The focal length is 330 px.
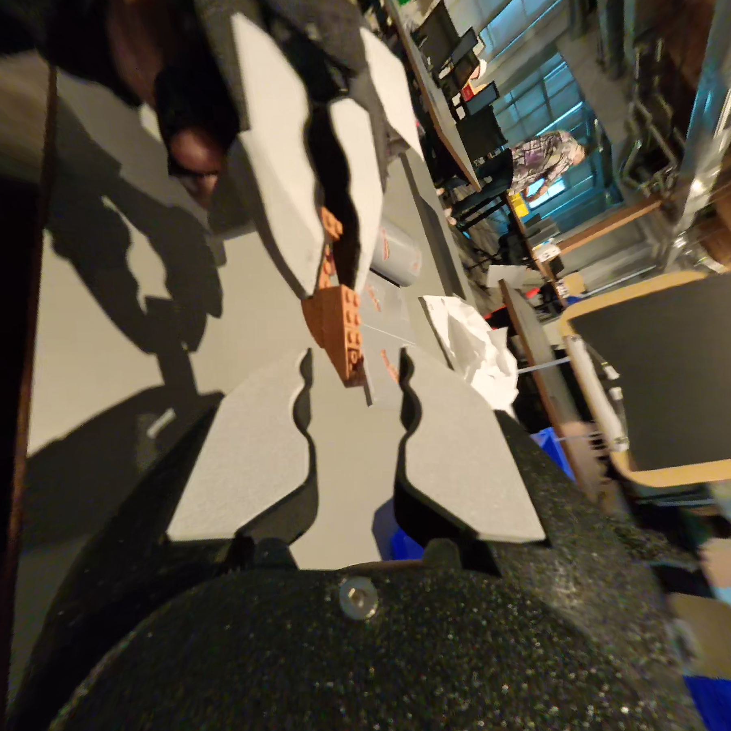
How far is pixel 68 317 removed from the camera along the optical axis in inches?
6.25

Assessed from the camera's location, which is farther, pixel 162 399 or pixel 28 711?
pixel 162 399

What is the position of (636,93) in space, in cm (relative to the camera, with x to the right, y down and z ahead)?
(412.1, -412.1, 522.0)

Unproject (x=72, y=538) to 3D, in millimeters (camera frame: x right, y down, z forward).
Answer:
(-123, 73, 131)

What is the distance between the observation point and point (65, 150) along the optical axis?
7.33 inches

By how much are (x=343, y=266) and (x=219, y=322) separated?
0.124 m

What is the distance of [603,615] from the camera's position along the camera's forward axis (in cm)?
5.2

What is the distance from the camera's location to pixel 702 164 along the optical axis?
13.093 ft

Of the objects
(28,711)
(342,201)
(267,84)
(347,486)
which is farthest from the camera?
(347,486)

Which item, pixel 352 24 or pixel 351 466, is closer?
pixel 352 24

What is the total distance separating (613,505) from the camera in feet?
5.447

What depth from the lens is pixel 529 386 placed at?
207.7 centimetres

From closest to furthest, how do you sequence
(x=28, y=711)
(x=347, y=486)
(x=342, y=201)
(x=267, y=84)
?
(x=28, y=711) → (x=267, y=84) → (x=342, y=201) → (x=347, y=486)

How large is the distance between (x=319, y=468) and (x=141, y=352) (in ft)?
0.464

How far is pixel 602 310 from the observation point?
62.1cm

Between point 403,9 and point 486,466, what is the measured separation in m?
4.341

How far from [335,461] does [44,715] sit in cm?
22.5

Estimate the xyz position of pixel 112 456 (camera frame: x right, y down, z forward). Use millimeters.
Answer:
(-121, 44, 151)

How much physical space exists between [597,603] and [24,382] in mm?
206

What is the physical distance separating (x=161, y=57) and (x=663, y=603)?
2.343 meters

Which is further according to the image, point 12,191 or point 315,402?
point 315,402

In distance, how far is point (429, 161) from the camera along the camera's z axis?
8.681 ft

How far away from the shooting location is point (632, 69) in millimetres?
5088
